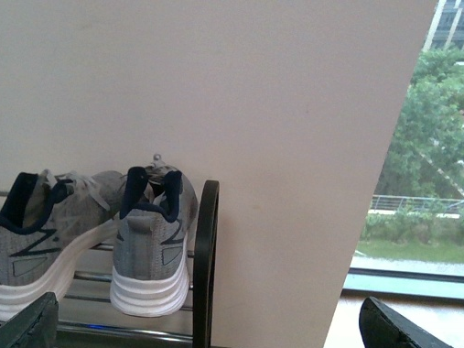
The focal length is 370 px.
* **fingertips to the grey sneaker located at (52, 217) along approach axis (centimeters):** 24
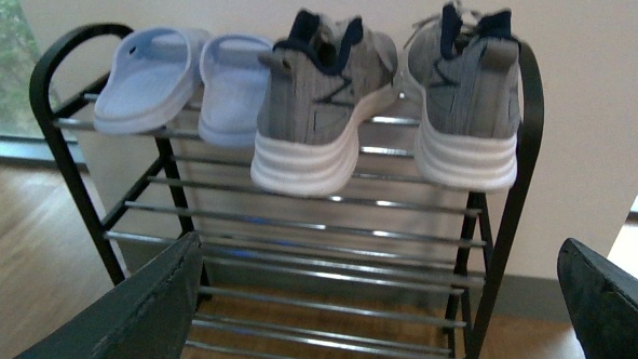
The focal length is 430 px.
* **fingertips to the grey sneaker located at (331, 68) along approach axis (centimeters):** 22
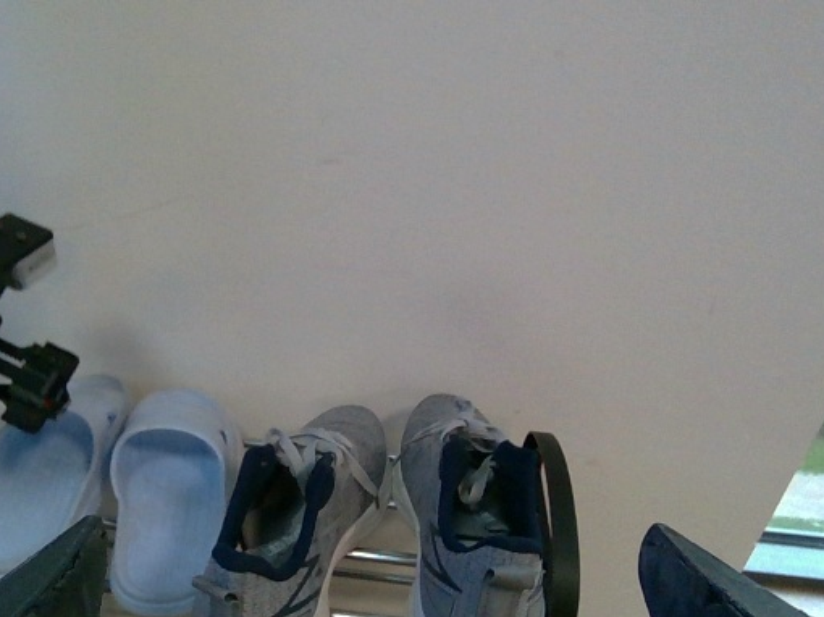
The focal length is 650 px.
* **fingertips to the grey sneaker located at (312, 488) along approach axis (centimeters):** 24
